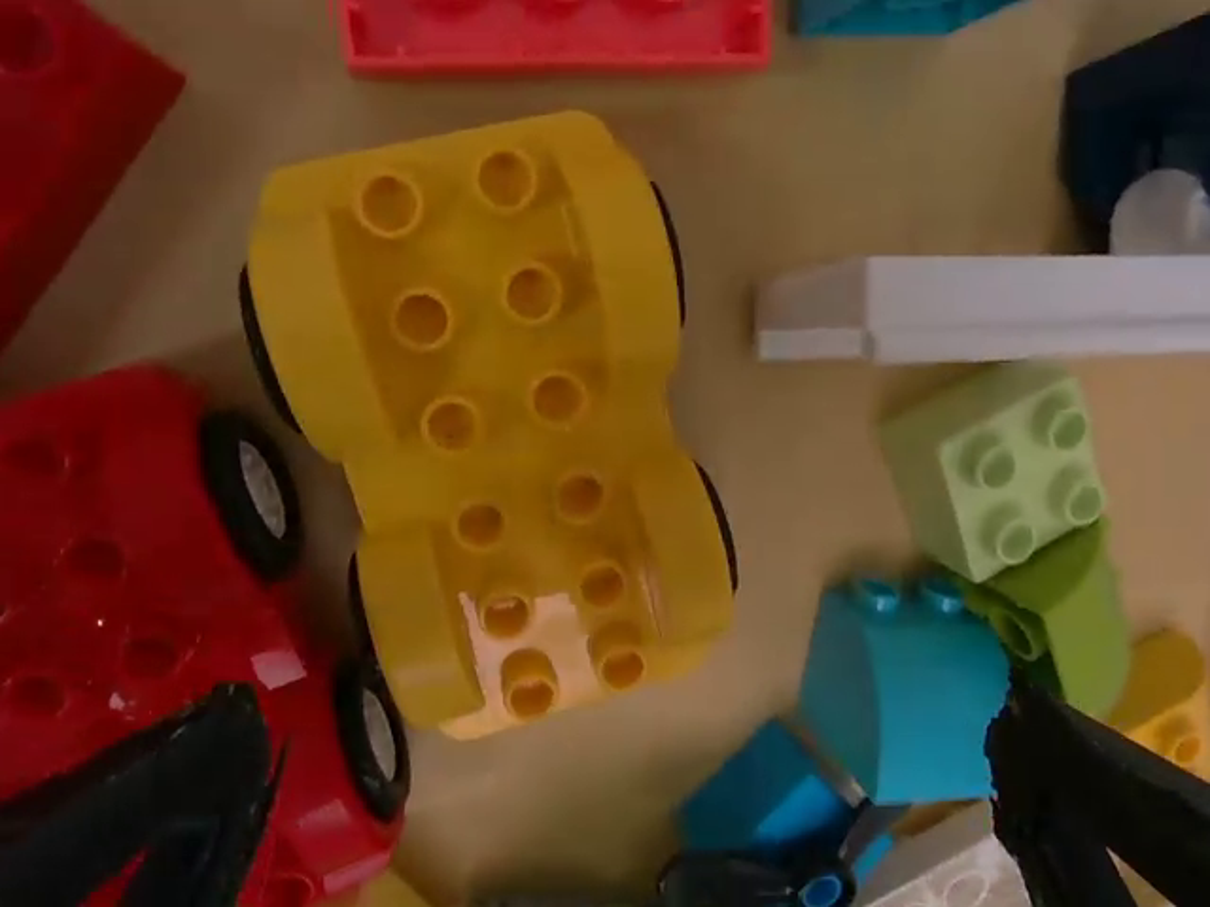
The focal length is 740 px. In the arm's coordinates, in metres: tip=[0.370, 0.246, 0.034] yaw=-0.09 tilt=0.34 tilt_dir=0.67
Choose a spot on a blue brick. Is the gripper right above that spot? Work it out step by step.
Blue brick: pixel (908, 690)
Where the gripper would land: (580, 628)
Error right in the picture ~ 0.066 m
Error up in the picture ~ -0.023 m
Picture right, in the arm's axes = (cos(yaw), sin(yaw)) = (cos(-0.09), sin(-0.09)) = (0.996, -0.090)
Picture up, in the arm's axes = (-sin(yaw), cos(yaw)) = (0.090, 0.996)
Move = error right * picture right + error up * picture up = 0.066 * (0.996, -0.090) + (-0.023) * (0.090, 0.996) = (0.064, -0.029) m
Target = tip + move = (0.370, 0.246) + (0.064, -0.029) = (0.434, 0.217) m
Distance to move = sqrt(0.064**2 + (-0.029)**2) = 0.070 m
Lined up (within 0.02 m)? 0.070 >= 0.02, so no
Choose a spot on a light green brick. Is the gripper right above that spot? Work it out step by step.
Light green brick: pixel (1001, 471)
Where the gripper would land: (580, 628)
Error right in the picture ~ 0.083 m
Error up in the picture ~ 0.021 m
Picture right, in the arm's axes = (cos(yaw), sin(yaw)) = (cos(-0.09), sin(-0.09)) = (0.996, -0.090)
Picture up, in the arm's axes = (-sin(yaw), cos(yaw)) = (0.090, 0.996)
Move = error right * picture right + error up * picture up = 0.083 * (0.996, -0.090) + 0.021 * (0.090, 0.996) = (0.085, 0.013) m
Target = tip + move = (0.370, 0.246) + (0.085, 0.013) = (0.455, 0.259) m
Distance to move = sqrt(0.085**2 + 0.013**2) = 0.086 m
Lined up (within 0.02 m)? 0.086 >= 0.02, so no
